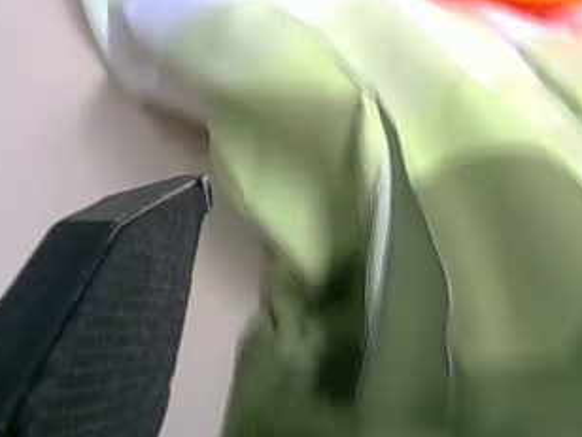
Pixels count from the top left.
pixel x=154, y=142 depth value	235mm
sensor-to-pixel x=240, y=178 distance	188mm
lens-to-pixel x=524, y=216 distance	164mm
